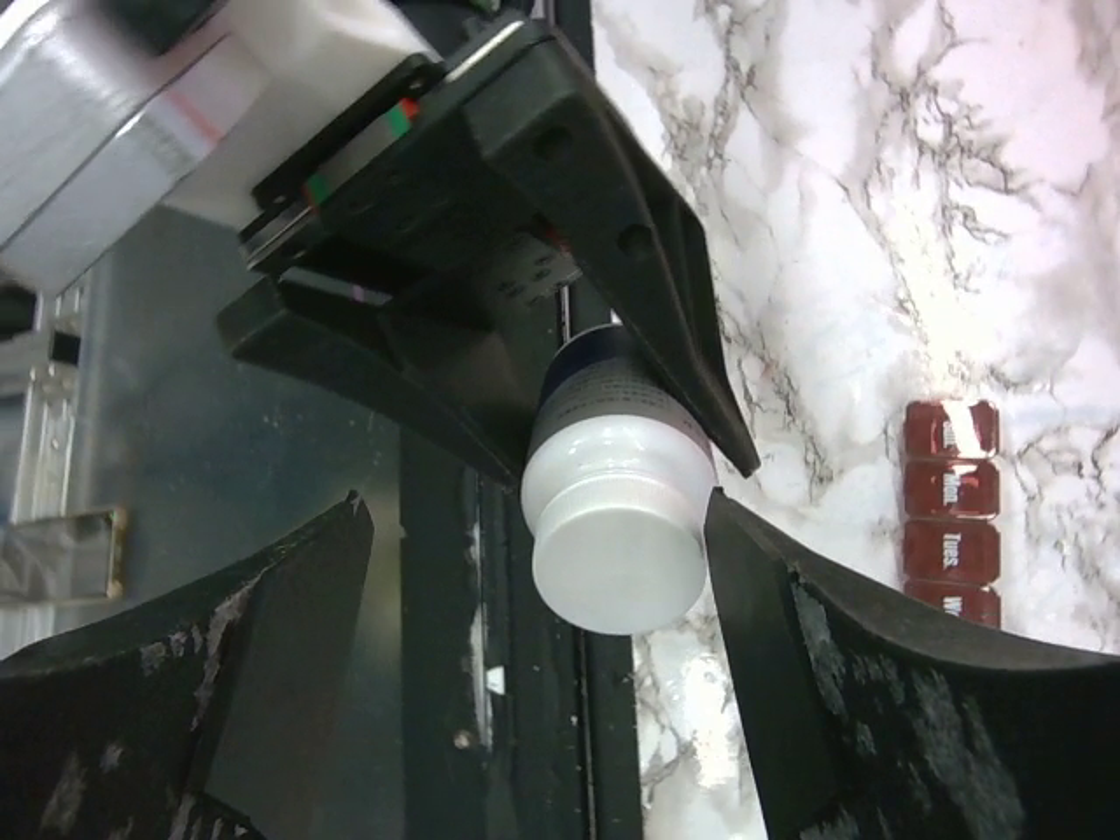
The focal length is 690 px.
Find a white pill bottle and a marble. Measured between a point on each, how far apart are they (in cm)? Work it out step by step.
White pill bottle: at (620, 473), depth ≈ 15.3 cm
Marble: at (896, 167), depth ≈ 37.7 cm
Offset in the image plane ≈ 23.0 cm
Depth offset = 37.7 − 15.3 = 22.4 cm
Straight-line distance = √(offset in the image plane² + depth offset²) = √(23.0² + 22.4²) = 32.1 cm
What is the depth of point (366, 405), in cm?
17.7
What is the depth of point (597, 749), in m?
0.393
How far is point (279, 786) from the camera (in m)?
0.099
